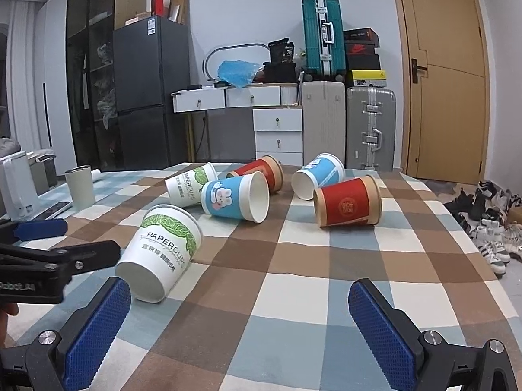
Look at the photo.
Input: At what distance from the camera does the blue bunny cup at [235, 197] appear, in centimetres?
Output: 36.5 centimetres.
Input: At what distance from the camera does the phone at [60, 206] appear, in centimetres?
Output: 76.7 centimetres.
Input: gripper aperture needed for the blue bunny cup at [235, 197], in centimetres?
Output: 6.1 centimetres.
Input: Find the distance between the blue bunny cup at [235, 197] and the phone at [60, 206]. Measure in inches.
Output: 28.9 inches.
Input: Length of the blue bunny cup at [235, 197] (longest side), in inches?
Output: 4.1 inches.
